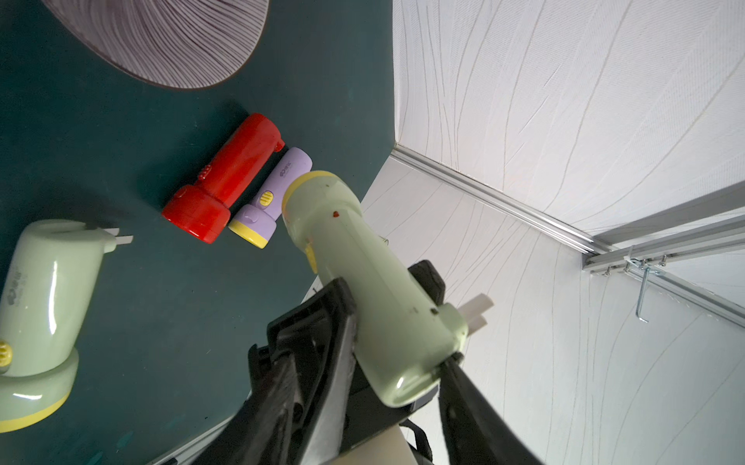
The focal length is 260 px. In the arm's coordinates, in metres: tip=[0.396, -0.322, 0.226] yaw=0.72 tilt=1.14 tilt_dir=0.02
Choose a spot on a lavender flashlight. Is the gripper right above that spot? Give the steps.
Lavender flashlight: pixel (254, 220)
Going straight down, the gripper lands at: (368, 371)
Offset right in the picture ≈ 0.053 m (measured parallel to the ground, though from here the point appears left of the landing spot)
Offset up in the picture ≈ -0.145 m (measured parallel to the ground, though from here the point appears above the landing spot)
Picture right, in the arm's axes = (cos(yaw), sin(yaw)) = (cos(0.72), sin(0.72)) = (0.752, 0.659)
Picture up, in the arm's axes = (-sin(yaw), cos(yaw)) = (-0.659, 0.752)
Move = offset right * picture right + offset up * picture up = 0.053 * (0.752, 0.659) + (-0.145) * (-0.659, 0.752) = (0.135, -0.074) m
New position = tip + move = (0.396, -0.322) + (0.135, -0.074) = (0.531, -0.396) m
Distance to move = sqrt(0.135^2 + (-0.074)^2) = 0.154 m
Lined up (within 0.02 m)? 0.154 >= 0.02, so no
